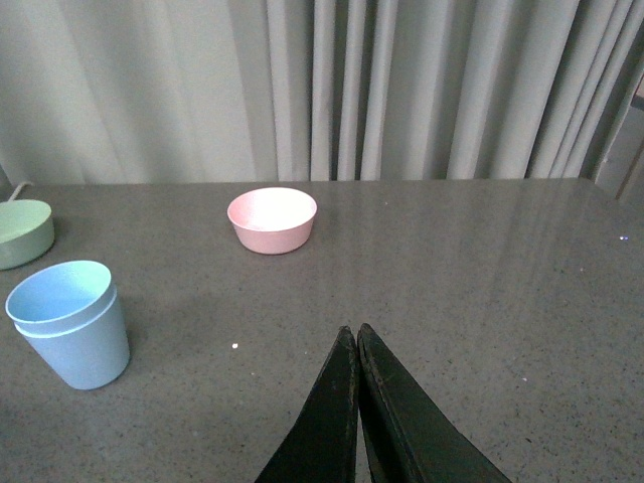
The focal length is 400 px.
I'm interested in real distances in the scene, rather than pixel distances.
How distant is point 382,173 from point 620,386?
0.48 m

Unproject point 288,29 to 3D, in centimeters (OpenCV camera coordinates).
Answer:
(-4.9, -31.1, 57.1)

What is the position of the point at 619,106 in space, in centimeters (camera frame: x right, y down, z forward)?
(47.9, -22.6, 64.0)

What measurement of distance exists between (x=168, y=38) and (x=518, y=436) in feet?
2.16

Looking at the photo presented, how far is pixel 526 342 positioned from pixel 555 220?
0.933 ft

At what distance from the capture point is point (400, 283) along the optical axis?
47.9 cm

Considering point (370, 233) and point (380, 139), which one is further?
point (380, 139)

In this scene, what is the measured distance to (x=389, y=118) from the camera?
665 mm

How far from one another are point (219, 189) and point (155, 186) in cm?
11.8

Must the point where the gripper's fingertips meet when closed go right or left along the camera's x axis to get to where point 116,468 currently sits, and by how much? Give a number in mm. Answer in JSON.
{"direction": "left", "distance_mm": 162}

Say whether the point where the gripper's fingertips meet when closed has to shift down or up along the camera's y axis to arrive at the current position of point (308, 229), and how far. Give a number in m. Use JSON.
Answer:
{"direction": "up", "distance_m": 0.044}

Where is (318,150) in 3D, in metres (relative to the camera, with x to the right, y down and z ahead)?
(-0.007, -0.164, 0.687)

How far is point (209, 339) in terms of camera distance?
0.41 metres

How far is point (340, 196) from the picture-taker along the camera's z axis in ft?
2.19

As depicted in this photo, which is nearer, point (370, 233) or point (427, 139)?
point (370, 233)

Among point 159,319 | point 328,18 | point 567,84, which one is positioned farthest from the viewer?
point 567,84

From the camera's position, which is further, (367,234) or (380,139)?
(380,139)

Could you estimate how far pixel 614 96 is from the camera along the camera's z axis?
634 mm

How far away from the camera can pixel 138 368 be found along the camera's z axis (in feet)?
1.23

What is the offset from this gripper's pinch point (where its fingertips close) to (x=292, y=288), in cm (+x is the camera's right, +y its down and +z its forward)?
(-4.3, 2.7, 37.1)

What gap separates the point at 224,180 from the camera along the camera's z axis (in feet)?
2.38

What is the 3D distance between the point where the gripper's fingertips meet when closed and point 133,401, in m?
0.32

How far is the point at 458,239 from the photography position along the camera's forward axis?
1.832 ft

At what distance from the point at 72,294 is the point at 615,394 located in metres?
0.49

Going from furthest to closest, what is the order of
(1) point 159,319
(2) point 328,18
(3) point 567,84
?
(3) point 567,84
(2) point 328,18
(1) point 159,319

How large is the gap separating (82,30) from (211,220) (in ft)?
1.09

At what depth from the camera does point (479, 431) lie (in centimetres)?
32.1
